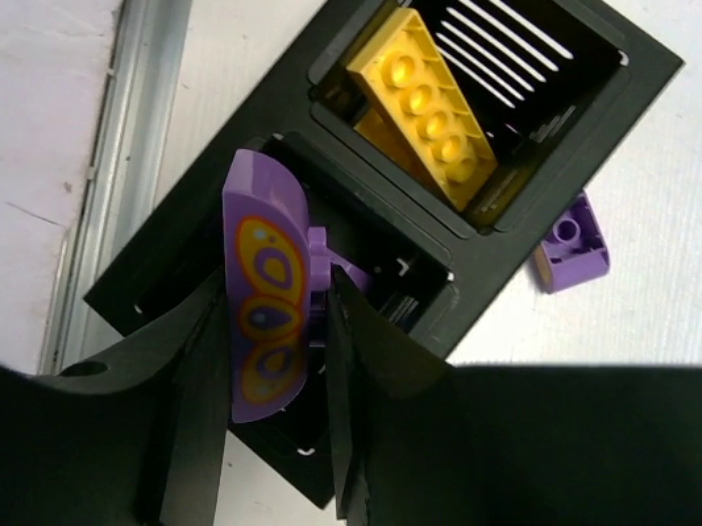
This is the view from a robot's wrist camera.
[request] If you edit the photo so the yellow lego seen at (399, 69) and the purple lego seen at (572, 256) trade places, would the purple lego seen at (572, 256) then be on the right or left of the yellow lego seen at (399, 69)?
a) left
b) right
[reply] a
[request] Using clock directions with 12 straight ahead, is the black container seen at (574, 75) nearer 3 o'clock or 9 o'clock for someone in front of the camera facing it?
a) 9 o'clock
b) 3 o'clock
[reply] a
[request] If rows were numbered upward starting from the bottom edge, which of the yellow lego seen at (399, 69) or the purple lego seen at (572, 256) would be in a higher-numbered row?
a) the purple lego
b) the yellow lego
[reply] b
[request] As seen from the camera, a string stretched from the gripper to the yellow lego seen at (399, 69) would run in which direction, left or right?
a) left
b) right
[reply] b
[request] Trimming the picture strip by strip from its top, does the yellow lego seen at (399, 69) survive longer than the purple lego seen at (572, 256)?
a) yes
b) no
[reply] b
